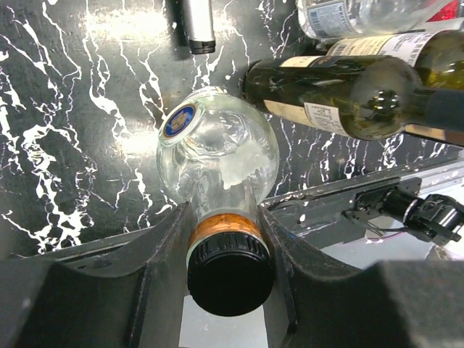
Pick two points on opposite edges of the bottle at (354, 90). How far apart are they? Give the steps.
Actual size ≈ 7.0 cm
Endpoints: (354, 56), (354, 137)
Apparent size = 137 - 56 = 81 px
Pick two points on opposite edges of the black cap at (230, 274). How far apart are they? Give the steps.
Actual size ≈ 3.0 cm
Endpoints: (230, 232), (230, 315)
Apparent size = 315 - 232 = 83 px
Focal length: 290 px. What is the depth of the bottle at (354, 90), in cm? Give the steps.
Depth = focal length * actual size / apparent size = 290 * 7.0 / 81 = 25.1 cm
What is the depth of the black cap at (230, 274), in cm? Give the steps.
Depth = focal length * actual size / apparent size = 290 * 3.0 / 83 = 10.5 cm
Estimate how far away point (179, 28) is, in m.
0.333
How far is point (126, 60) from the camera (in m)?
0.321
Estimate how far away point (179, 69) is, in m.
0.349
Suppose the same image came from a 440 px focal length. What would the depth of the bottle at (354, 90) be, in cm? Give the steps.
Depth = focal length * actual size / apparent size = 440 * 7.0 / 81 = 38.0 cm
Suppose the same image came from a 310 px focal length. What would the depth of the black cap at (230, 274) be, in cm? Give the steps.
Depth = focal length * actual size / apparent size = 310 * 3.0 / 83 = 11.2 cm
